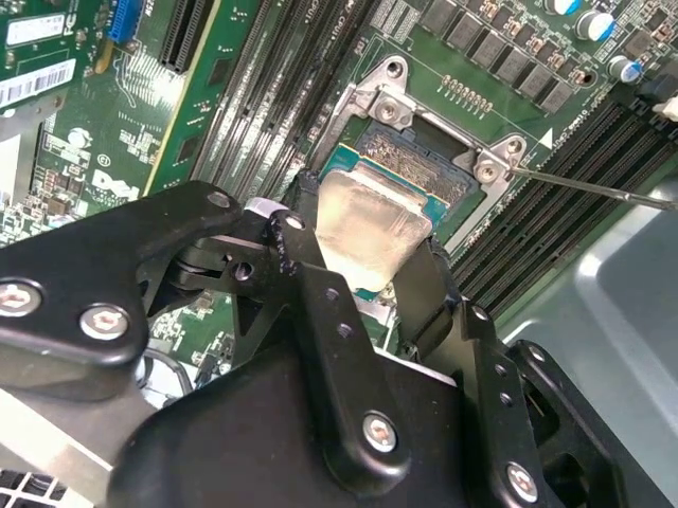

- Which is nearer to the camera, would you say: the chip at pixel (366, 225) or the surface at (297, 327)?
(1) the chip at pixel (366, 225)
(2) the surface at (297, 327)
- (2)
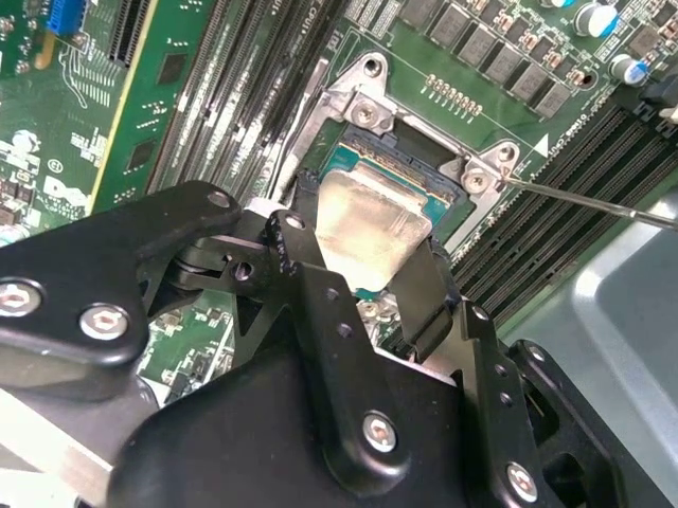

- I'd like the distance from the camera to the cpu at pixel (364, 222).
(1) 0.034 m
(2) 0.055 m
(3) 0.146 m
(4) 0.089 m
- (3)
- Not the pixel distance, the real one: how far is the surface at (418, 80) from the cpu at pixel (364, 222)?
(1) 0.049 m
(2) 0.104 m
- (1)
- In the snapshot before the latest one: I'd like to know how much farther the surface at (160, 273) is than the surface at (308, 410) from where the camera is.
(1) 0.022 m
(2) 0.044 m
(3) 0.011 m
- (1)
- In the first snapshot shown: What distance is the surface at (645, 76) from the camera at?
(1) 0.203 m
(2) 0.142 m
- (2)
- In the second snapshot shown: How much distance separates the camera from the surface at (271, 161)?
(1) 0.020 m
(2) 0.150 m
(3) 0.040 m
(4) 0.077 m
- (2)
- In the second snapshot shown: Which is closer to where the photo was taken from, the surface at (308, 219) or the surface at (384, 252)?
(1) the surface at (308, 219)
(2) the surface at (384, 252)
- (1)
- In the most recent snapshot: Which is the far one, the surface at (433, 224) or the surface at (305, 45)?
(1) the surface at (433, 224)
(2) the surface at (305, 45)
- (1)
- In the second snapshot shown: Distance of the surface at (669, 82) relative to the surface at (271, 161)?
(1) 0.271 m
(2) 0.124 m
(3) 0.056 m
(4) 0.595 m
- (2)
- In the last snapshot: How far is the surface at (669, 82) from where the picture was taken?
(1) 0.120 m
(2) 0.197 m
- (1)
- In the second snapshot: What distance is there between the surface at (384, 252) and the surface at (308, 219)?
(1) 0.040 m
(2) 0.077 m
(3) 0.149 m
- (1)
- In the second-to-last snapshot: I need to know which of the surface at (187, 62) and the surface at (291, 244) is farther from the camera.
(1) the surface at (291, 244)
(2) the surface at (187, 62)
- (2)
